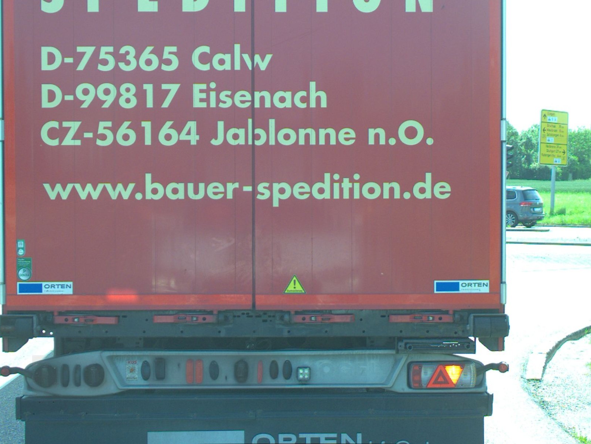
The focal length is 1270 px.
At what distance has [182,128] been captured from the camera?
629cm

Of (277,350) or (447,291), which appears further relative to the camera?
(277,350)

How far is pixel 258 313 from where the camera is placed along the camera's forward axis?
20.7 feet

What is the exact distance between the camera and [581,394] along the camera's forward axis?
33.7 ft

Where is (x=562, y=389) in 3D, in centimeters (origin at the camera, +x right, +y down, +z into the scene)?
(220, 137, 1041)

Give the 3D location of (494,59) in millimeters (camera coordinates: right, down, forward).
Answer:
(967, -781, 6135)

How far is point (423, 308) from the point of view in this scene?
6309 mm

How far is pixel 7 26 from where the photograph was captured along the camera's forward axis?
6.08 meters

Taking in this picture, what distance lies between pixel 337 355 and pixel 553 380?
2853 millimetres

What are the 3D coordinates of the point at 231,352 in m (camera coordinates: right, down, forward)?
(-0.44, 0.89, 8.71)

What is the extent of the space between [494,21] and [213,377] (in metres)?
2.27

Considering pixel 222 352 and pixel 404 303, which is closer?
pixel 404 303

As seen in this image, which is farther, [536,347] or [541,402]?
[536,347]

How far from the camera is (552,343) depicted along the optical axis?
43.2 ft

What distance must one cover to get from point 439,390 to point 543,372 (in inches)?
181

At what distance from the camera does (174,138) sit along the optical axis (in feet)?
21.1

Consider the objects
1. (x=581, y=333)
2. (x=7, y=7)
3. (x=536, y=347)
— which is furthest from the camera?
(x=581, y=333)

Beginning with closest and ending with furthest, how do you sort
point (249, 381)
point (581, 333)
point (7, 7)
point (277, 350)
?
point (7, 7), point (249, 381), point (277, 350), point (581, 333)

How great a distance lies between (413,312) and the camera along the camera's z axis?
6.31 metres

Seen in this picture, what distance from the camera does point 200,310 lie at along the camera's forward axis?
6.34m

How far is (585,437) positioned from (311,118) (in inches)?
130

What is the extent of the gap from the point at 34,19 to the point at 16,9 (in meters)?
0.10

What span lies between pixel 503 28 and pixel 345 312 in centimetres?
161
